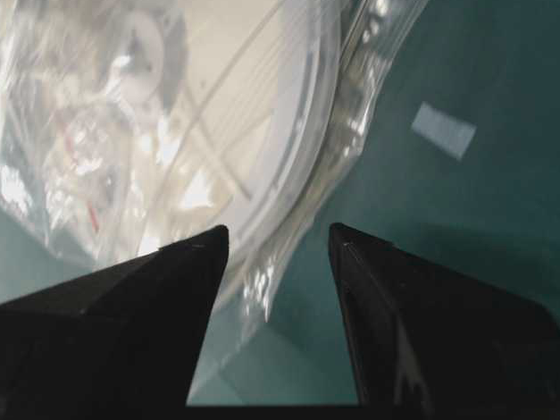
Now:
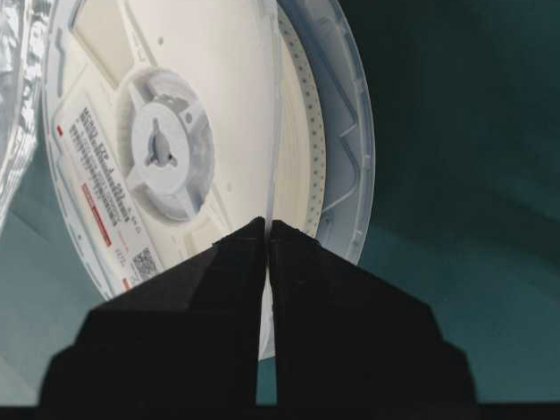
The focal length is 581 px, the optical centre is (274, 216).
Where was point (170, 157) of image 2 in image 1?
moved
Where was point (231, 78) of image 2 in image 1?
out of view
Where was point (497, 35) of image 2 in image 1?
out of view
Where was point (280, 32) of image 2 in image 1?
out of view
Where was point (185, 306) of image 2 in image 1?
on the gripper
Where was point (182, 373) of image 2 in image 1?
on the gripper
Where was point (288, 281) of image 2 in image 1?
on the gripper
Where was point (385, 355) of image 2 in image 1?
on the gripper
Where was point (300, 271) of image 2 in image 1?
on the gripper
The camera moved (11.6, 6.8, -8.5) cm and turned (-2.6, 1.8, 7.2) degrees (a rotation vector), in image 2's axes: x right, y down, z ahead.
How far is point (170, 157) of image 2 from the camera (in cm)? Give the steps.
Same point in image 1: it moved, so can't triangulate
Depth by eye ≈ 21.3 cm
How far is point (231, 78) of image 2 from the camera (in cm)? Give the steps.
Same point in image 1: out of view, so can't triangulate
Depth by eye ≈ 18.0 cm
